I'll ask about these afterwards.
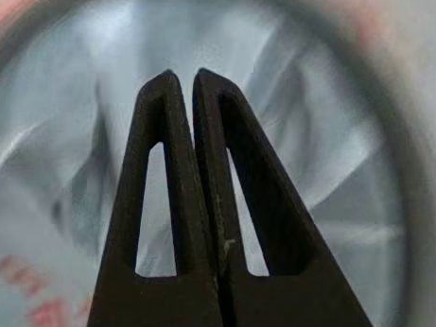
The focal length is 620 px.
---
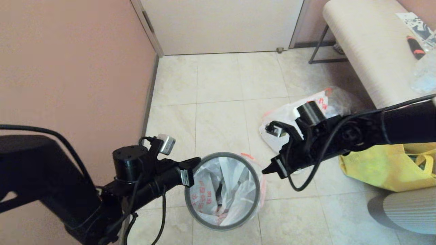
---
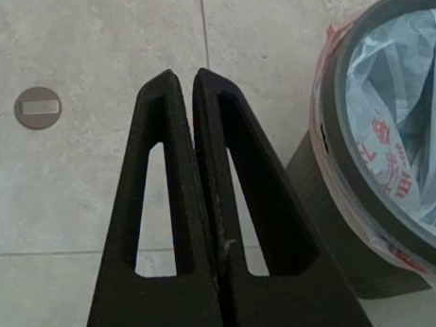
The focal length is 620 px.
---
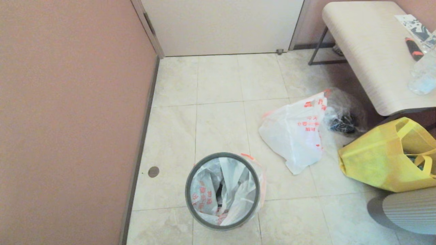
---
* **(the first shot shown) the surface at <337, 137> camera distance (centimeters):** 34.3
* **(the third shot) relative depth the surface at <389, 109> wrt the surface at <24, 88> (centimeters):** -16.3
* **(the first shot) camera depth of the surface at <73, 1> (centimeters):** 25.6
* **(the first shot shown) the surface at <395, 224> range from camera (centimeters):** 34.5
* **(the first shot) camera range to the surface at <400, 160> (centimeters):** 34.2
